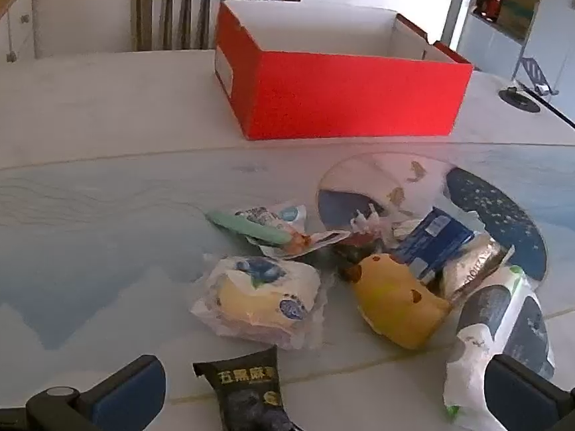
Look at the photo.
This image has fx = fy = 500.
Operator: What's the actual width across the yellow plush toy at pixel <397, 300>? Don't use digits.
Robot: Two inches.
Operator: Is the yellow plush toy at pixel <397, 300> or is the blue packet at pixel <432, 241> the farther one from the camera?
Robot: The blue packet.
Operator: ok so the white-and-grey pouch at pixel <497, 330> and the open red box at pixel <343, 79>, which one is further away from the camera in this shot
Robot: The open red box.
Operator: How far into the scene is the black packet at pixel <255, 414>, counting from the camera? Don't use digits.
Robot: Ten inches.
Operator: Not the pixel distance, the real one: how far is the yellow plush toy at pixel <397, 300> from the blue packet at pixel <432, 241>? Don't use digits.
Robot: Three inches.
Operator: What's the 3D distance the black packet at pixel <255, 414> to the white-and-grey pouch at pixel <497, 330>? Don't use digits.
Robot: Six inches.
